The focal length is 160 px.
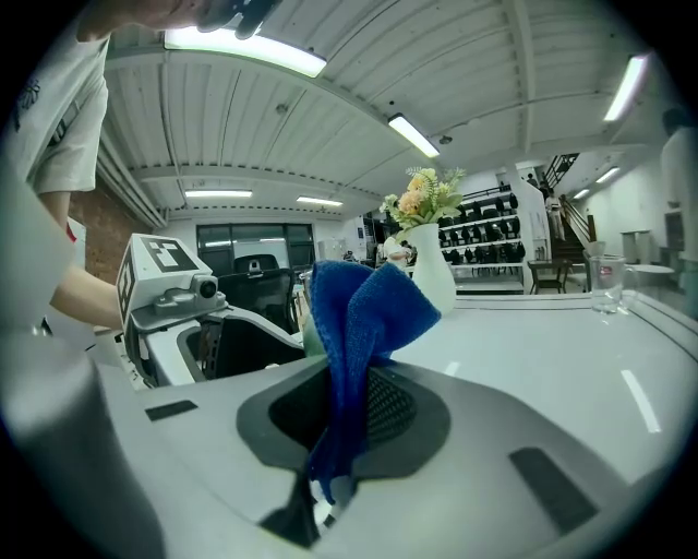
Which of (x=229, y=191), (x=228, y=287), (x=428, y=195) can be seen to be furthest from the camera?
(x=229, y=191)

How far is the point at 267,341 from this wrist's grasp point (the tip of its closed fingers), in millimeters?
99

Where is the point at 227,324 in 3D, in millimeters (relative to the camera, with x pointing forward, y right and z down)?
(140, -124, 48)

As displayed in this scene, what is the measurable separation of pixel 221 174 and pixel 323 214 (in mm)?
2993

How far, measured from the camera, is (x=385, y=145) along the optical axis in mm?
2279

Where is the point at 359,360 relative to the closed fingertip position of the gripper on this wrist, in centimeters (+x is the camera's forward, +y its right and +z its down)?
(-1.7, 1.2, -0.5)

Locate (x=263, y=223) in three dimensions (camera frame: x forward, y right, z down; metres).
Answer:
(4.315, -2.506, -1.558)

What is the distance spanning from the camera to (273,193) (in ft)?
11.088

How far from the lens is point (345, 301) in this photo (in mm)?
99

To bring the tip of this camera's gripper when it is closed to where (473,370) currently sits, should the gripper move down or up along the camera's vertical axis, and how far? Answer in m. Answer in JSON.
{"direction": "down", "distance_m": 0.059}

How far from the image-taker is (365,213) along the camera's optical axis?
15.579 ft

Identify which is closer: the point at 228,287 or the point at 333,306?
the point at 333,306

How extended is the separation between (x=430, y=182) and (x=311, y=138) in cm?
255.5

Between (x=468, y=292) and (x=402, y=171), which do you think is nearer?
(x=468, y=292)

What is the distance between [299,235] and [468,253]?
14.256 ft

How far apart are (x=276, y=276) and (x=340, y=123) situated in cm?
219.2

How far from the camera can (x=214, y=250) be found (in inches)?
138.10

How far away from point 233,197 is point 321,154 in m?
2.262

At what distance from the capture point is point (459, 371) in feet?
0.529

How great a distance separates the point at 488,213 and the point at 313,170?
129.75 inches

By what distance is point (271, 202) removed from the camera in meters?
3.796

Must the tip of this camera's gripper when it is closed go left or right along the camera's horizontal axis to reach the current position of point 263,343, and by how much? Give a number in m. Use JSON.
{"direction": "left", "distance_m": 0.087}

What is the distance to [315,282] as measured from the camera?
9.8 centimetres

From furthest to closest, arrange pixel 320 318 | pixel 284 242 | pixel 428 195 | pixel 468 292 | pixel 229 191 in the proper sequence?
pixel 284 242 > pixel 468 292 > pixel 229 191 > pixel 428 195 > pixel 320 318

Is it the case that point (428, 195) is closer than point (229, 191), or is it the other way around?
point (428, 195)

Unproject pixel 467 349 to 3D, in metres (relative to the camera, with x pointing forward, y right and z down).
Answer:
(0.197, 0.169, 0.105)

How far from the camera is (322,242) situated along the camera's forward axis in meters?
4.725
